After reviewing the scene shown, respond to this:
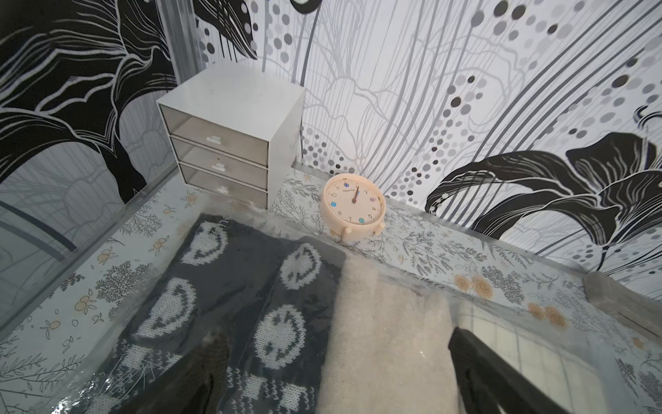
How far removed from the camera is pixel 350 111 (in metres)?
0.44

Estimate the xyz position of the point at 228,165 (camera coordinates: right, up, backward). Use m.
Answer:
(-0.165, 0.062, -0.362)

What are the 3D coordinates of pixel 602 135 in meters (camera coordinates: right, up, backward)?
(0.428, 0.110, -0.372)

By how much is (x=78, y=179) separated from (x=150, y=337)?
23.8 cm

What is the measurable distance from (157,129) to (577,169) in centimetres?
77.0

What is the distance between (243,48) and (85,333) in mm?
438

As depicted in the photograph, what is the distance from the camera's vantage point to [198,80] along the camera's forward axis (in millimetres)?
357

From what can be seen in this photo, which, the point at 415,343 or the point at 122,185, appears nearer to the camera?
the point at 415,343

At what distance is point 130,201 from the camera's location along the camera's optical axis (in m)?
0.42

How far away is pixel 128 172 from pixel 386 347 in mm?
502

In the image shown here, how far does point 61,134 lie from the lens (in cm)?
29.6

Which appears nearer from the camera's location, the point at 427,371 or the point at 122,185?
the point at 427,371

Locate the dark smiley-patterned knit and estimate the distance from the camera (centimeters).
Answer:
(229, 286), 33.3 centimeters

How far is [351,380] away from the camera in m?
0.30

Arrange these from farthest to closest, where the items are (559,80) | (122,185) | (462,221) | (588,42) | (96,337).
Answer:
1. (462,221)
2. (122,185)
3. (559,80)
4. (588,42)
5. (96,337)

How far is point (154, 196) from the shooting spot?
0.39 meters

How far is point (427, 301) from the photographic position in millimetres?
389

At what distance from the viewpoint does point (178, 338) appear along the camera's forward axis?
0.28 meters
